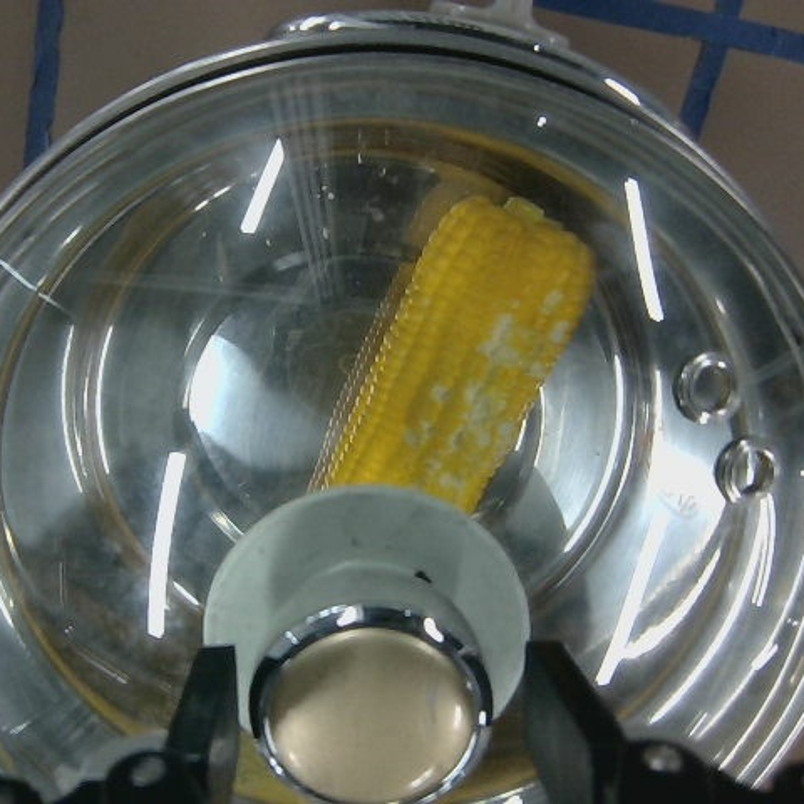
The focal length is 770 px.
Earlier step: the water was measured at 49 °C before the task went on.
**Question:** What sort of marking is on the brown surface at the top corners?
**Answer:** Blue tape-like lines

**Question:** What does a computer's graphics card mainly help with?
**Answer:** It mainly helps produce the images shown on the screen.

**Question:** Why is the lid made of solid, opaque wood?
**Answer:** The lid isn't wooden or opaque; it is see-through.

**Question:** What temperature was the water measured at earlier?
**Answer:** The water was measured at 49 °C.

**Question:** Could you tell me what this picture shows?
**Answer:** A robot gripper is at the knob of a clear lid on a shiny metal pot, with a yellow ear of corn visible inside.

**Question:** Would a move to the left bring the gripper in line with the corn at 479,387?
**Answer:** no

